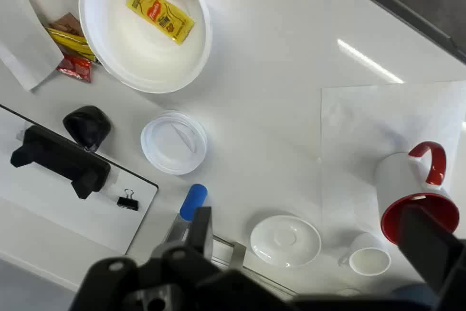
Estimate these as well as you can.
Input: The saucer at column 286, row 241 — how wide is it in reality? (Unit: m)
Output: 0.12 meters
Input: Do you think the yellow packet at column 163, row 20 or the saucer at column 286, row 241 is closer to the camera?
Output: The yellow packet
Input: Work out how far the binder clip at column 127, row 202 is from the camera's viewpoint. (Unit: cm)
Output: 62 centimeters
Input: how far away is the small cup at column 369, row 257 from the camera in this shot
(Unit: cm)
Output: 58 centimeters
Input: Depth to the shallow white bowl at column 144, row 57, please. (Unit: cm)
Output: 46 centimeters
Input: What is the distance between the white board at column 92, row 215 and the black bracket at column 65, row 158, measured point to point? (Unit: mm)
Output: 136 millimeters
